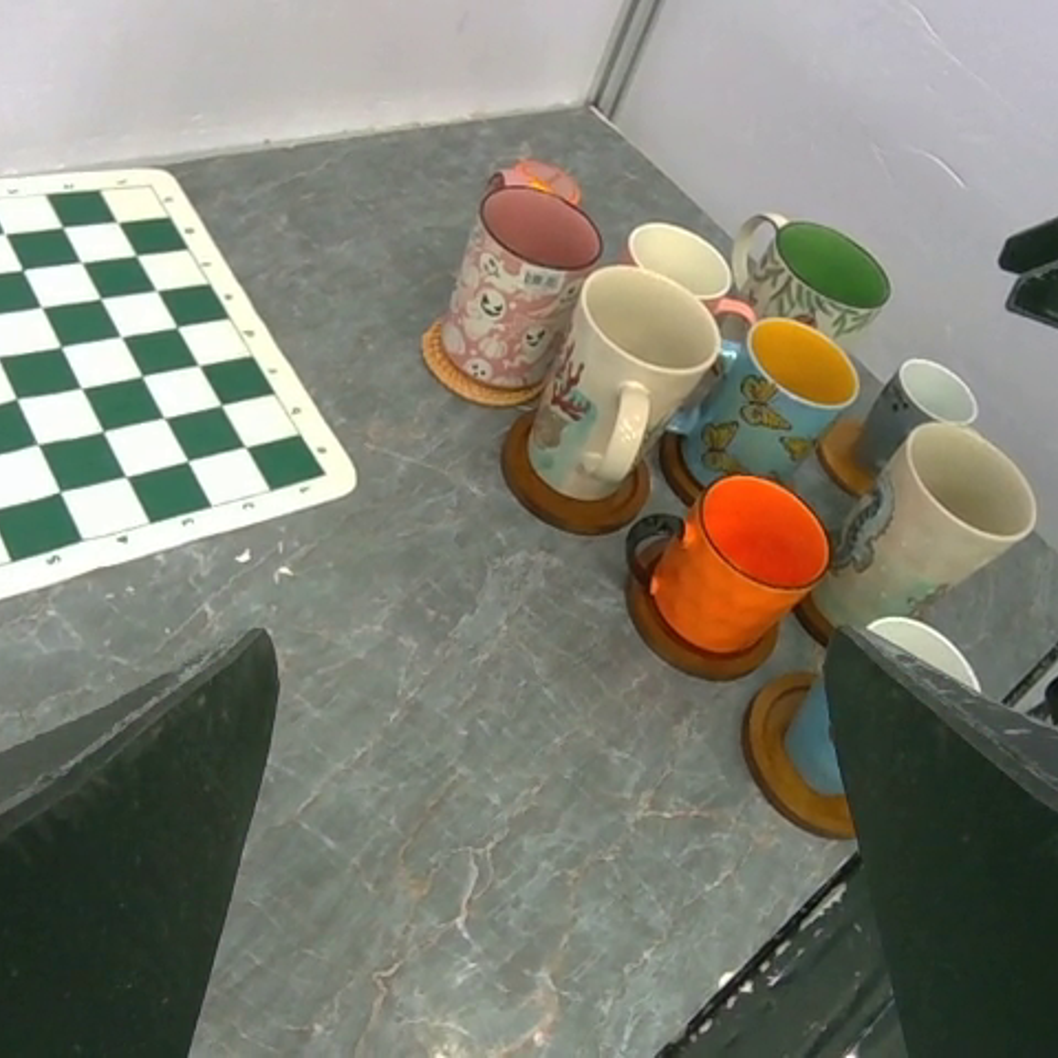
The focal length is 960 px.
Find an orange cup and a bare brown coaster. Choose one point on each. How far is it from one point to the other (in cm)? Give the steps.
Orange cup: pixel (743, 560), depth ≈ 60.0 cm
Bare brown coaster: pixel (816, 814), depth ≈ 57.4 cm
Gap in the image plane ≈ 15.7 cm
Depth gap = 60.0 − 57.4 = 2.6 cm
Distance = √(gap in the image plane² + depth gap²) = √(15.7² + 2.6²) = 15.9 cm
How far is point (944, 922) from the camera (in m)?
0.104
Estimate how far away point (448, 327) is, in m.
0.689
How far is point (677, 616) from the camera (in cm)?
60.6
